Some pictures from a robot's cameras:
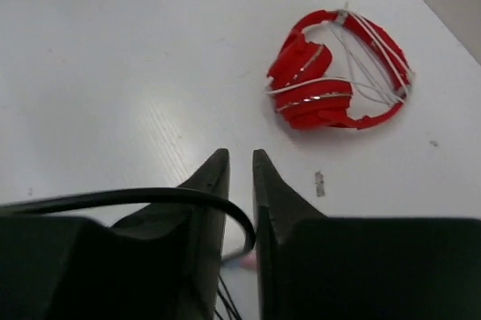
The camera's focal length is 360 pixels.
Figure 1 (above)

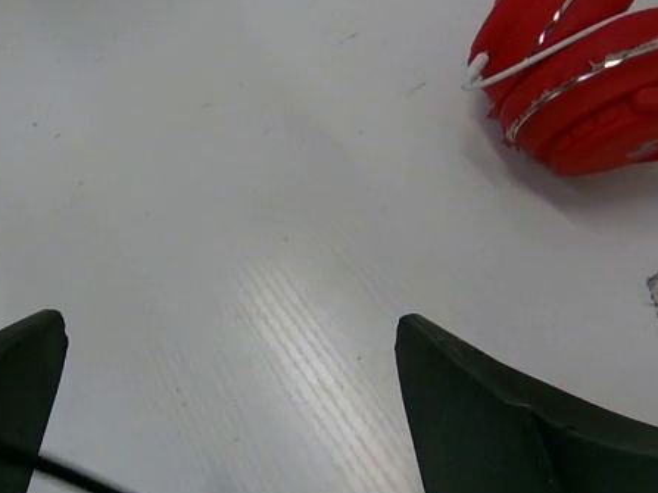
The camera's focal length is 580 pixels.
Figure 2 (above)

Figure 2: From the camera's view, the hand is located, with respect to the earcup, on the left.
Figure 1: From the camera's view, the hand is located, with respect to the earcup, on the left.
